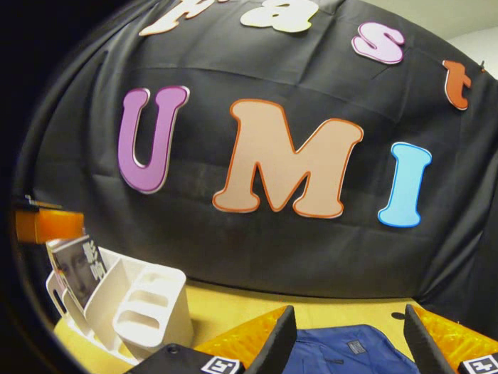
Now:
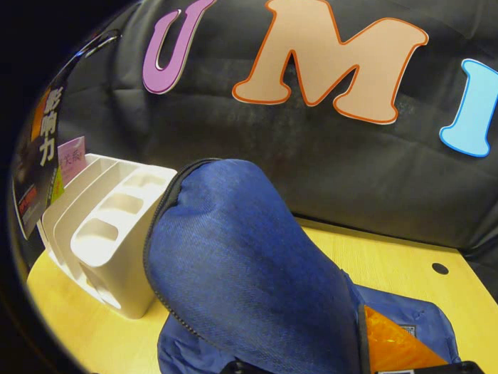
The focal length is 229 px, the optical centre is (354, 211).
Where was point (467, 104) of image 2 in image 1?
[397, 186]
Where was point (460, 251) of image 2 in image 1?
[413, 298]
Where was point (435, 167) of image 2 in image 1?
[378, 241]
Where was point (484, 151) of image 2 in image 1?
[416, 221]
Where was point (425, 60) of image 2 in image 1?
[361, 154]
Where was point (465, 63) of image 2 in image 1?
[394, 147]
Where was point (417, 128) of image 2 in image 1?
[359, 215]
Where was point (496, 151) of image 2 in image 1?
[427, 217]
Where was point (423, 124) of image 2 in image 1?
[364, 210]
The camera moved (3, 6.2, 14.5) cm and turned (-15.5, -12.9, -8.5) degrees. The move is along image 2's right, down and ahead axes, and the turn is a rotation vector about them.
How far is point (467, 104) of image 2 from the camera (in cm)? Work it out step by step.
Match in image 1: (397, 186)
Lens distortion: too large to triangulate
Depth by eye ≈ 43.7 cm
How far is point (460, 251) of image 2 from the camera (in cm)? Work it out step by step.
Match in image 1: (413, 298)
Lens distortion: too large to triangulate
Depth by eye ≈ 69.7 cm
